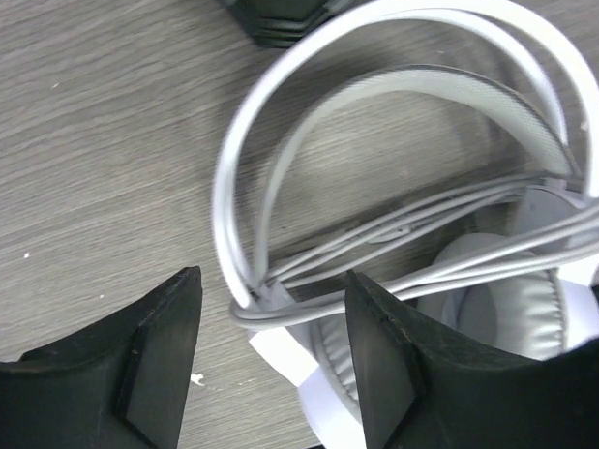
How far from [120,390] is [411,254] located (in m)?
0.21

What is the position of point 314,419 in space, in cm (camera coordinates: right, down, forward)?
(0.7, 9.1, 19.4)

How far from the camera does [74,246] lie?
222mm

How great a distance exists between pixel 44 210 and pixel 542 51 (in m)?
0.27

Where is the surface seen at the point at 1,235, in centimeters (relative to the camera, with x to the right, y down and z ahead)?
(-15.9, 0.6, 21.3)

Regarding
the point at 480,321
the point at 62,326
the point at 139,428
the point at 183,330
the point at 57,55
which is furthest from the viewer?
the point at 62,326

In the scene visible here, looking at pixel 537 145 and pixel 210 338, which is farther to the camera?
pixel 210 338

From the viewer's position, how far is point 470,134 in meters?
0.23

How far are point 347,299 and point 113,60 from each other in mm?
149

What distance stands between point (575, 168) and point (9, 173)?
263 mm

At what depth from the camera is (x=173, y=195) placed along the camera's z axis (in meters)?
0.22

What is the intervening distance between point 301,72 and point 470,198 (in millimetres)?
109

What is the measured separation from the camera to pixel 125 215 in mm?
219

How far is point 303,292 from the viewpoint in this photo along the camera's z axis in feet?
0.83

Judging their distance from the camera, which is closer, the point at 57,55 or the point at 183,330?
the point at 183,330

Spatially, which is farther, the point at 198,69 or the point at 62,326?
the point at 62,326

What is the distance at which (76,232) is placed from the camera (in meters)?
0.22

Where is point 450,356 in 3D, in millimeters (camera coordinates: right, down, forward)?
(26, 23, 73)

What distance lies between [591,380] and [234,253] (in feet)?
0.49

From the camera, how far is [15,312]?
23.3 centimetres

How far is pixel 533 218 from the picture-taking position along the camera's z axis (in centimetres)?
20.9

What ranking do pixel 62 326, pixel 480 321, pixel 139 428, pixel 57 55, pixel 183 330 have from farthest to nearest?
pixel 62 326, pixel 480 321, pixel 57 55, pixel 183 330, pixel 139 428

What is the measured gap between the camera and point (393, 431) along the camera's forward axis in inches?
3.47
